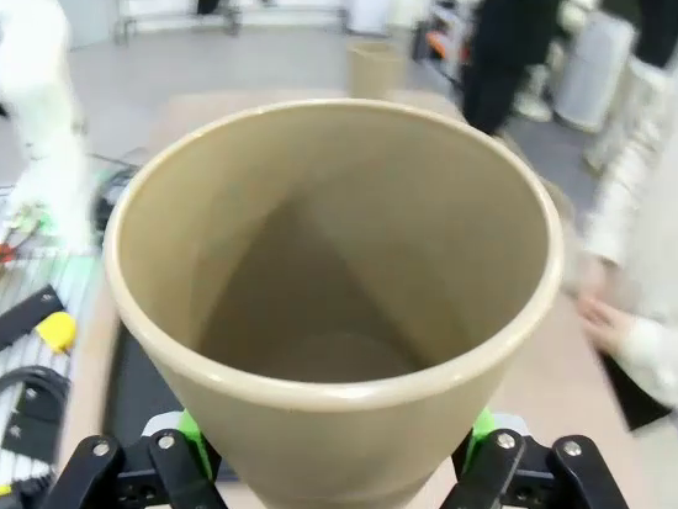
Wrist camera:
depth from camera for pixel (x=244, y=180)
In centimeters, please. 11.2 cm from the camera.
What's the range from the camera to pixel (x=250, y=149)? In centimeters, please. It's 10.8 cm away.
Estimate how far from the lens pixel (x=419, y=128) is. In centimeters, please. I'd say 10.3 cm.
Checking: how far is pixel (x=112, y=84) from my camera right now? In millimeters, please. Roughly 2755 mm.
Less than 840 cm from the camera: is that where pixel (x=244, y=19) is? Yes.
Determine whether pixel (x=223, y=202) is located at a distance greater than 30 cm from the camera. No.
